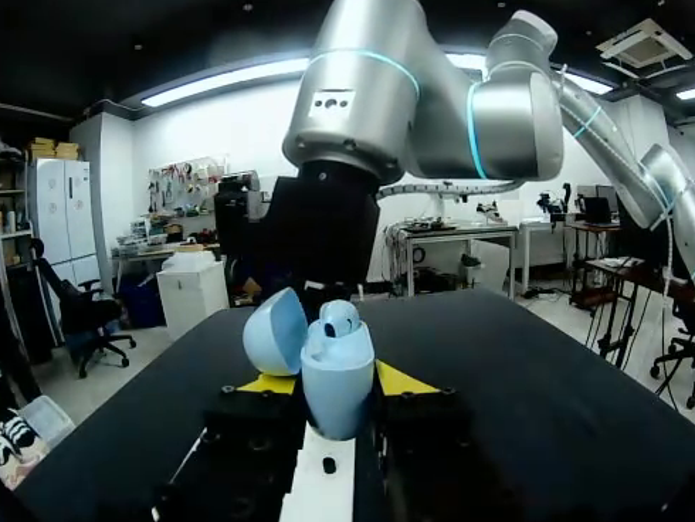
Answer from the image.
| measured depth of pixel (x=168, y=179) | 3.09 meters. |
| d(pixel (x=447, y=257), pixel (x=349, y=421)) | 3.14 meters. |
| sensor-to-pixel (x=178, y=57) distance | 2.36 meters. |
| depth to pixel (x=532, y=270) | 3.11 meters. |
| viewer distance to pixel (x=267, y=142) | 2.99 meters. |
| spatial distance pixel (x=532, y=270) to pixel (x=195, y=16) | 4.80 meters. |
